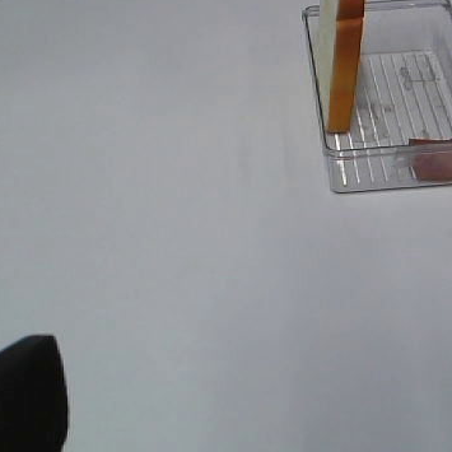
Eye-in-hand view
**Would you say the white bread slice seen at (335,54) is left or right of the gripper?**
right

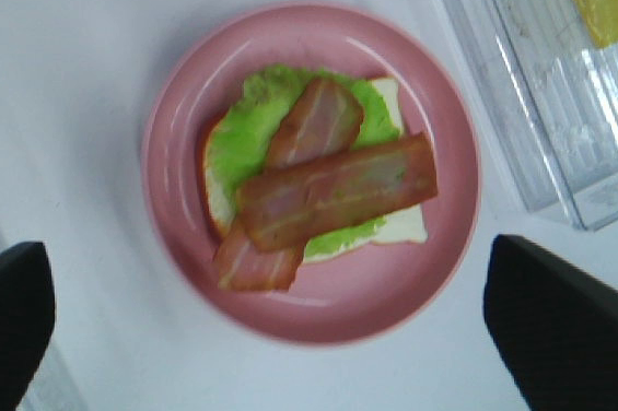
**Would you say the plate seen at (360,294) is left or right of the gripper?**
right

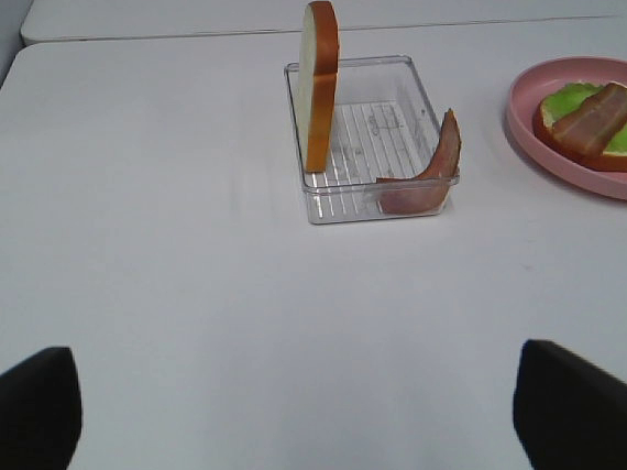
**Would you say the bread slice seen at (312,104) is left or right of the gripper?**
right

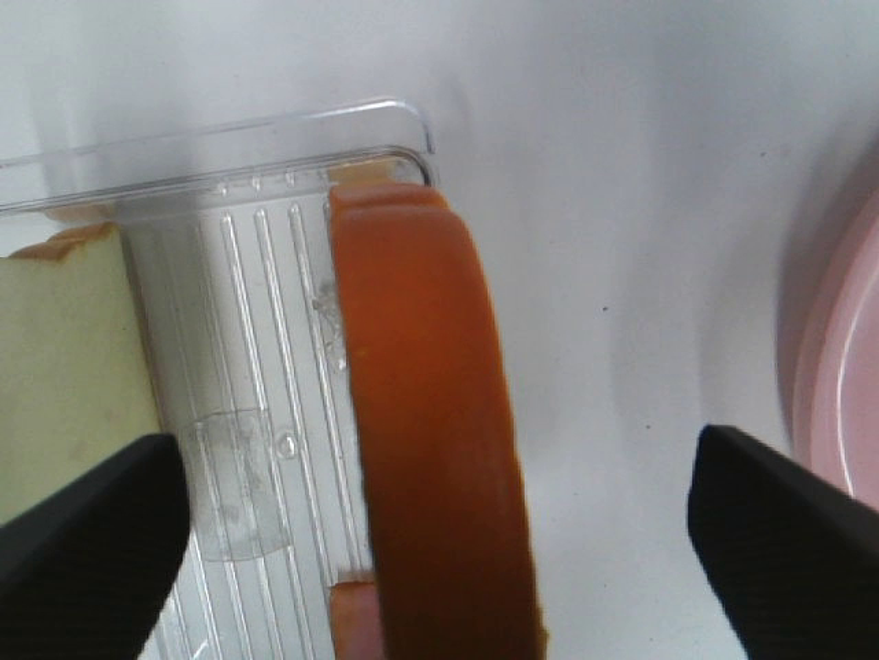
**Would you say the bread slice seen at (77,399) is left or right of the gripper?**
left

